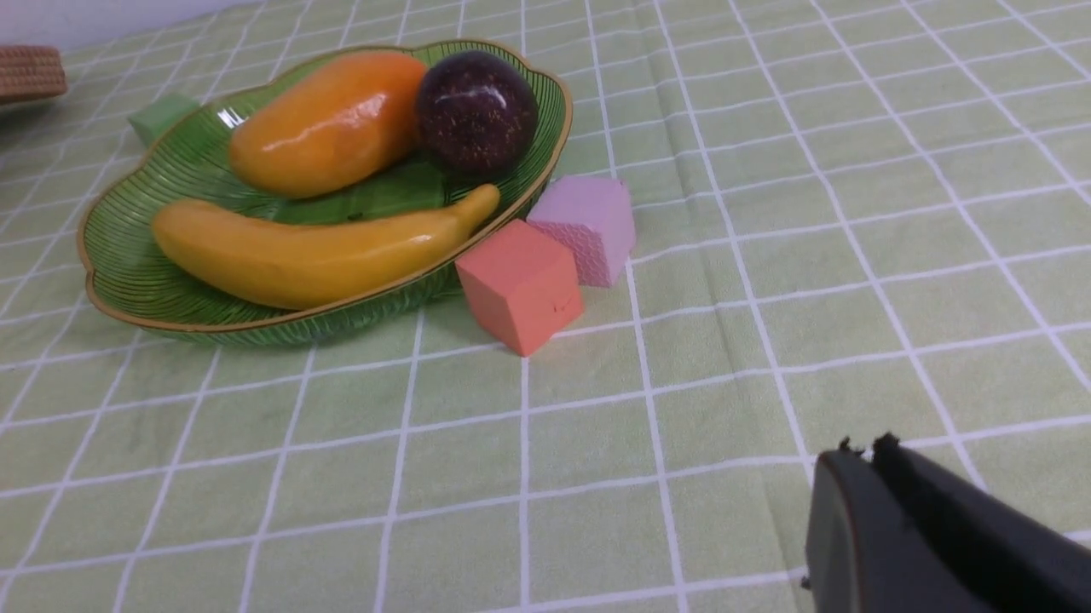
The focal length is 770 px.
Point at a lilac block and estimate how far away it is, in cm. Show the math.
Location: (586, 226)
Endpoints: (555, 179), (627, 261)
Apparent span = √((627 - 555)² + (261 - 179)²) = 109 px
Real span ≈ 4.8 cm
Depth = focal length · real span / apparent span = 770 · 4.8 / 109 = 33.9 cm
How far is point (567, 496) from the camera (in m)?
0.264
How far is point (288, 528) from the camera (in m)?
0.278
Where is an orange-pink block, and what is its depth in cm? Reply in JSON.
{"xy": [520, 284], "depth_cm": 29.5}
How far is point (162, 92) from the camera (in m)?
0.605
